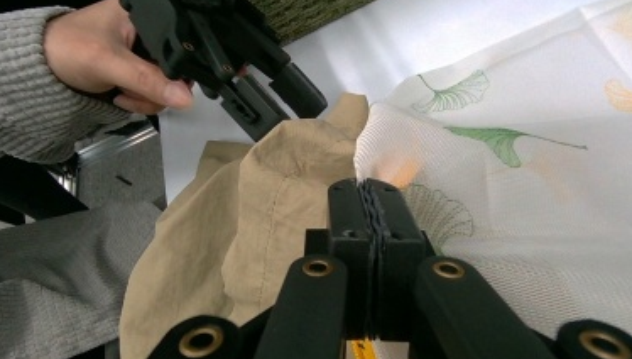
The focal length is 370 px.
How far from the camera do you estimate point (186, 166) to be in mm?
338

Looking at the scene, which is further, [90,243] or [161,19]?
[90,243]

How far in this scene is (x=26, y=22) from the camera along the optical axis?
0.250 metres

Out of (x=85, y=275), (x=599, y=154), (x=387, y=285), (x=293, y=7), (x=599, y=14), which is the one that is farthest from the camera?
(x=85, y=275)

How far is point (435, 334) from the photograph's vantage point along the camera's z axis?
0.206 ft

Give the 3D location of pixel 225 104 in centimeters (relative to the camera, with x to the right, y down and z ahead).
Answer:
(-5.1, -4.3, 21.0)

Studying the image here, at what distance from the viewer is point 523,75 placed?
0.898ft

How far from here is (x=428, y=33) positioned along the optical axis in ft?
1.067

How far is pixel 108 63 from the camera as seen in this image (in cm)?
24.1

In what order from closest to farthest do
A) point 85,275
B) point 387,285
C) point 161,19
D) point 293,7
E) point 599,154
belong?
point 387,285
point 161,19
point 599,154
point 293,7
point 85,275

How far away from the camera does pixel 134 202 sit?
0.487 m

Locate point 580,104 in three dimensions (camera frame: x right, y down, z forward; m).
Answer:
(0.183, -0.052, 0.249)

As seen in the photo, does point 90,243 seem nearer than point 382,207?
No

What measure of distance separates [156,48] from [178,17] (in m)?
0.021

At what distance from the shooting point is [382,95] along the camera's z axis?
1.004 ft

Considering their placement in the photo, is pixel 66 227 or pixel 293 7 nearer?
pixel 293 7

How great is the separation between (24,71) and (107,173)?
122.8 cm

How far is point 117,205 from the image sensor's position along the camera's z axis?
0.497m

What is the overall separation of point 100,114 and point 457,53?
0.959 feet

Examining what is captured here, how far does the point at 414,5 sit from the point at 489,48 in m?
0.090

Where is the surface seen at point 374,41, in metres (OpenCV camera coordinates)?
(0.055, -0.128, 0.340)

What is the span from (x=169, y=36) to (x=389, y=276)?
17.5cm

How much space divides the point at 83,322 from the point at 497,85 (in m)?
0.435
